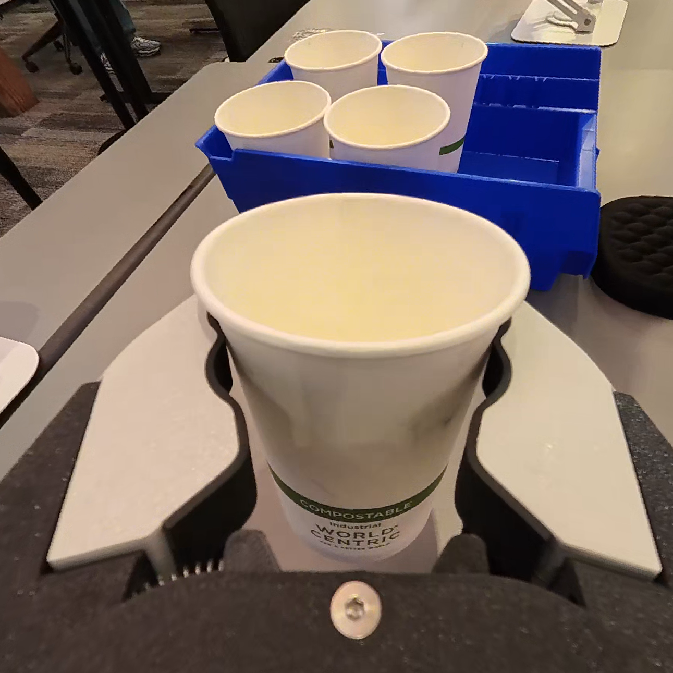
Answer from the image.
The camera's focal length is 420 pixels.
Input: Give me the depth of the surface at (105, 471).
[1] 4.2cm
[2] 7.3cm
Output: 2
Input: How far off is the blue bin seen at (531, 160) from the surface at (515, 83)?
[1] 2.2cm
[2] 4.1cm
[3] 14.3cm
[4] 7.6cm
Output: 4
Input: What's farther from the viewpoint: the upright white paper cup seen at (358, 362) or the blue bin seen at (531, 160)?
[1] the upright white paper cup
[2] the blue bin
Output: 2
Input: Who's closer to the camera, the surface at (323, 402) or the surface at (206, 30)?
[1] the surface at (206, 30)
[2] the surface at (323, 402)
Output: 2
